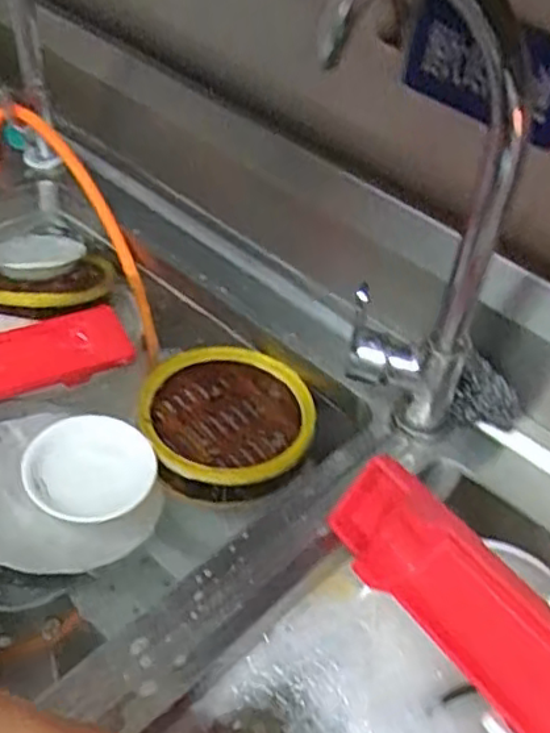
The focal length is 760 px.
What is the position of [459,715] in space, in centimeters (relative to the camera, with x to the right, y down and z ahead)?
(13.5, 25.5, 55.0)

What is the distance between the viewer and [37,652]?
623mm

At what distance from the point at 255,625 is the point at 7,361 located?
359 millimetres

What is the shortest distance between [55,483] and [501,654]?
37.7 centimetres

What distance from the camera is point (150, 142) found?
107.0cm

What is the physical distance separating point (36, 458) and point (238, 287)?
27.3 cm

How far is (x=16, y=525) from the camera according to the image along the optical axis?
61.2 centimetres

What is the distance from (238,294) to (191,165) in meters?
0.395

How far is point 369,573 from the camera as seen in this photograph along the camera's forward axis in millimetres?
541

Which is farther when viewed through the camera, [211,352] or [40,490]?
[211,352]

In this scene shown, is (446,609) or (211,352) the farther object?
(211,352)

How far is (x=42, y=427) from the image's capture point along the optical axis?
2.243 ft

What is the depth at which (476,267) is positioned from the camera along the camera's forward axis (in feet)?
1.872

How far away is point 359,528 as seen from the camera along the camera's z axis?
1.889 feet

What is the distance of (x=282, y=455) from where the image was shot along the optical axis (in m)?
0.678

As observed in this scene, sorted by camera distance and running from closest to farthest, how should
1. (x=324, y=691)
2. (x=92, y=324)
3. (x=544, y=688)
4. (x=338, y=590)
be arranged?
(x=544, y=688) → (x=324, y=691) → (x=338, y=590) → (x=92, y=324)

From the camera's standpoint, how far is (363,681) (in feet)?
1.861

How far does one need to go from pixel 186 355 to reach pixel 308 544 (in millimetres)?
262

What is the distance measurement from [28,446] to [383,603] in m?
0.336

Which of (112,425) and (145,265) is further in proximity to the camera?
(145,265)

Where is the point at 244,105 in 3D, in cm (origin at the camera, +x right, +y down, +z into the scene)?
(-4.1, -33.1, 99.4)

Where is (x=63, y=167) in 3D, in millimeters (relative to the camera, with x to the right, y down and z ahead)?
(-254, -238, 916)

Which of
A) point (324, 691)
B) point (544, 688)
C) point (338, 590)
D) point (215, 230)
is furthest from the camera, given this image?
point (215, 230)
